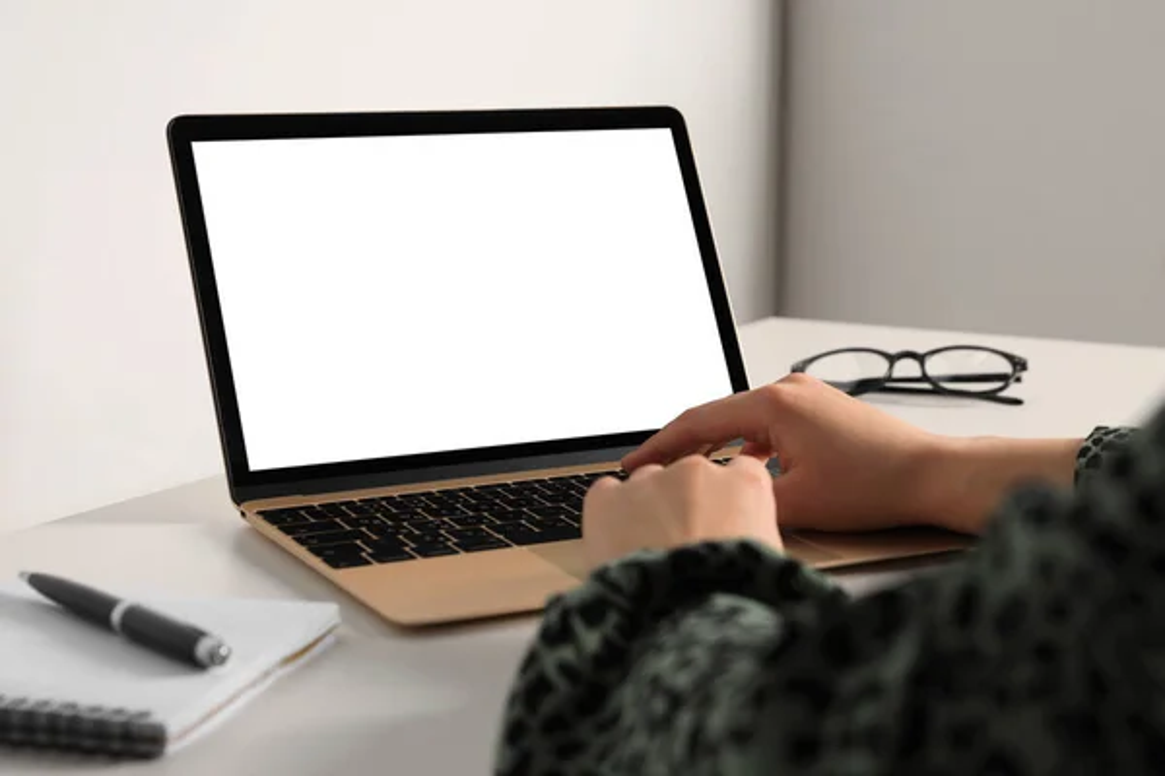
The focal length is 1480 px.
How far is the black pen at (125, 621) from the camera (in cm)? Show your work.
Opposite edges: (19, 576), (227, 660)
Physical size across the line of sight ≈ 9.4 cm
Size in pixels = sqrt((227 - 19)^2 + (660 - 576)^2) = 224 px
Distance from the camera = focal length * physical size / size in pixels = 1480 * 9.4 / 224 = 62.1 cm
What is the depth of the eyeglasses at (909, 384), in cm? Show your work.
Opposite edges: (791, 366), (1022, 379)
Physical size across the line of sight ≈ 22.2 cm
Size in pixels = sqrt((1022 - 791)^2 + (379 - 366)^2) = 231 px
Distance from the camera = focal length * physical size / size in pixels = 1480 * 22.2 / 231 = 142.2 cm
